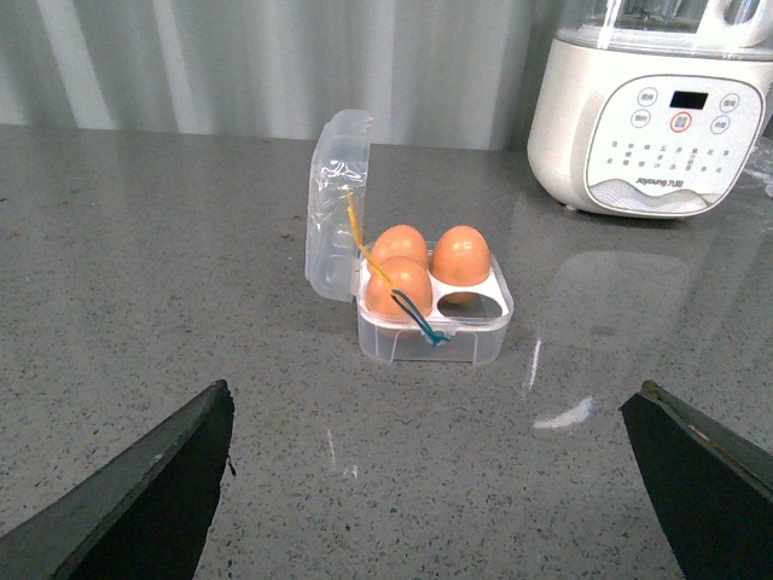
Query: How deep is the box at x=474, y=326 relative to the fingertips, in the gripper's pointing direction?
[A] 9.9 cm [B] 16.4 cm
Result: [B] 16.4 cm
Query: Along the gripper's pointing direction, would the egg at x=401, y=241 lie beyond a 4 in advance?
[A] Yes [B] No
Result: [A] Yes
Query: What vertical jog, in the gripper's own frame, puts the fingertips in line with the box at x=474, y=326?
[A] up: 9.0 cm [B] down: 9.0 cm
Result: [B] down: 9.0 cm
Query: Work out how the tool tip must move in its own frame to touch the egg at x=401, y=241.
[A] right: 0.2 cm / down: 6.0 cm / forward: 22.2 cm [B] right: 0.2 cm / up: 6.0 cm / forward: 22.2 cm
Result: [A] right: 0.2 cm / down: 6.0 cm / forward: 22.2 cm
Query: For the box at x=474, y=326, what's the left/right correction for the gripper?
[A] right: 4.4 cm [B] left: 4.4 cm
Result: [A] right: 4.4 cm
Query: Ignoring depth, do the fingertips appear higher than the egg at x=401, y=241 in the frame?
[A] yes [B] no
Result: [B] no
